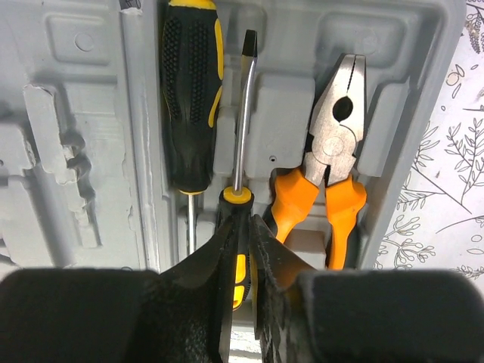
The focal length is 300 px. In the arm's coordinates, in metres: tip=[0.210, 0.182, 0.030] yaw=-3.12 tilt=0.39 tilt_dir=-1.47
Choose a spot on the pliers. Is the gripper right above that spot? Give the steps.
Pliers: pixel (336, 126)
Where the gripper would land: (243, 217)
Offset right in the picture ≈ 0.041 m
Offset up in the picture ≈ 0.048 m
Picture right, in the arm's axes = (cos(yaw), sin(yaw)) = (cos(-3.12), sin(-3.12)) = (-1.000, -0.022)
Picture up, in the arm's axes = (-sin(yaw), cos(yaw)) = (0.022, -1.000)
Move = offset right × picture right + offset up × picture up = 0.041 × (-1.000, -0.022) + 0.048 × (0.022, -1.000) = (-0.040, -0.049) m
New position = tip + move = (0.210, 0.182) + (-0.040, -0.049) = (0.170, 0.133) m
Distance to move = √((-0.040)² + (-0.049)²) = 0.063 m
Lined up (within 0.02 m)? 0.063 ≥ 0.02, so no
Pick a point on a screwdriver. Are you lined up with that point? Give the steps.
Screwdriver: pixel (192, 47)
Where the gripper would land: (243, 217)
Offset right in the picture ≈ -0.018 m
Offset up in the picture ≈ 0.080 m
Picture right, in the arm's axes = (cos(yaw), sin(yaw)) = (cos(-3.12), sin(-3.12)) = (-1.000, -0.022)
Picture up, in the arm's axes = (-sin(yaw), cos(yaw)) = (0.022, -1.000)
Move = offset right × picture right + offset up × picture up = -0.018 × (-1.000, -0.022) + 0.080 × (0.022, -1.000) = (0.020, -0.080) m
New position = tip + move = (0.210, 0.182) + (0.020, -0.080) = (0.230, 0.102) m
Distance to move = √(0.020² + (-0.080)²) = 0.082 m
Lined up (within 0.02 m)? 0.082 ≥ 0.02, so no
